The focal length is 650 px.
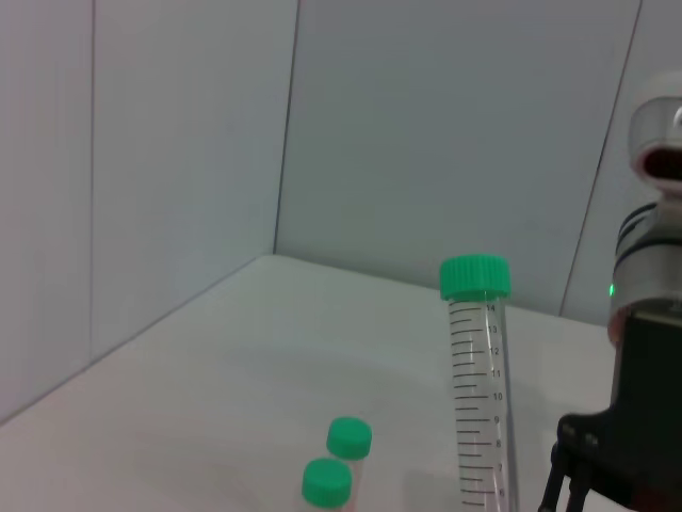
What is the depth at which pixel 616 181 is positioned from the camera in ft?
2.447

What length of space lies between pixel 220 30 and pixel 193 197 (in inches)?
6.21

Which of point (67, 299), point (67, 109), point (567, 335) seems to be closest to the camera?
point (67, 109)

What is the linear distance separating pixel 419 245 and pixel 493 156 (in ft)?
0.472

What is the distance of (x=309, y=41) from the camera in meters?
0.778

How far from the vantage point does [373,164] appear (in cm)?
80.7

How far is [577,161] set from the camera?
74.8 centimetres

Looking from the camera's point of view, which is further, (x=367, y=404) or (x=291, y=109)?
(x=291, y=109)

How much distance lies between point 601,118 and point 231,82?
40.7 centimetres

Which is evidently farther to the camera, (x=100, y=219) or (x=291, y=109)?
(x=291, y=109)

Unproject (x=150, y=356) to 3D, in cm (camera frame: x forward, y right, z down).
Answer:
(57.7, -16.2, 8.7)

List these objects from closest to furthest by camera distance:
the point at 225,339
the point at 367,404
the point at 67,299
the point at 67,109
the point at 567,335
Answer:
the point at 67,109, the point at 67,299, the point at 367,404, the point at 225,339, the point at 567,335

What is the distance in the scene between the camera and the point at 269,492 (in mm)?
433

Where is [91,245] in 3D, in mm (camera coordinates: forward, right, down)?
(503, -187, -10)

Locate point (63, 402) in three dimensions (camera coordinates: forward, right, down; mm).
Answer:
(494, -204, 109)

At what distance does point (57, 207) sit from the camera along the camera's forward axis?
0.454m

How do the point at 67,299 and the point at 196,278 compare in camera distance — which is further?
the point at 196,278

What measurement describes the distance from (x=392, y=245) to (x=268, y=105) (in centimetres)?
23.8

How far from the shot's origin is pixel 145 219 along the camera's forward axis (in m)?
0.565

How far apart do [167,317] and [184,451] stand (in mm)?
217

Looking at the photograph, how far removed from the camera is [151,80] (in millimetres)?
519

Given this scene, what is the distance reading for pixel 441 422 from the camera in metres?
0.543

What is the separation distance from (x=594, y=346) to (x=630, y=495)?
48.3cm
